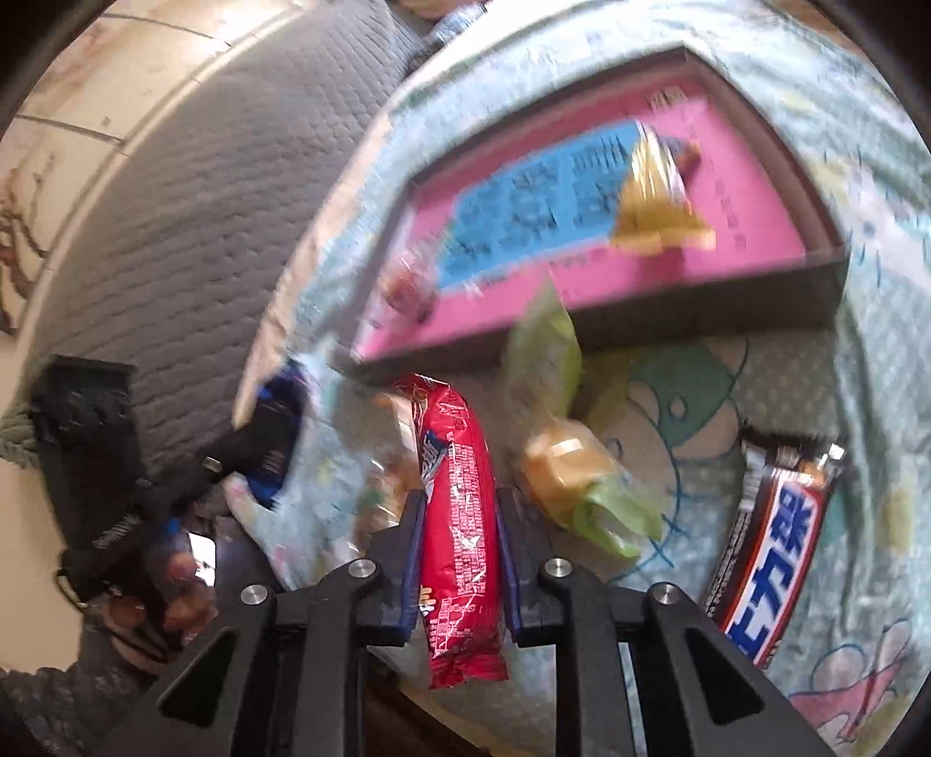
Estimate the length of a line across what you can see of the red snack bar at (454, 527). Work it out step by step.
True size ≈ 2.0 cm
Edge pixels: (425, 531), (495, 523)
Size in the image = √((495 − 425)² + (531 − 523)²) = 70 px
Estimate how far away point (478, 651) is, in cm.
8.3
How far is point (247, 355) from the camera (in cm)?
59.0
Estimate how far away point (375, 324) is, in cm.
27.9
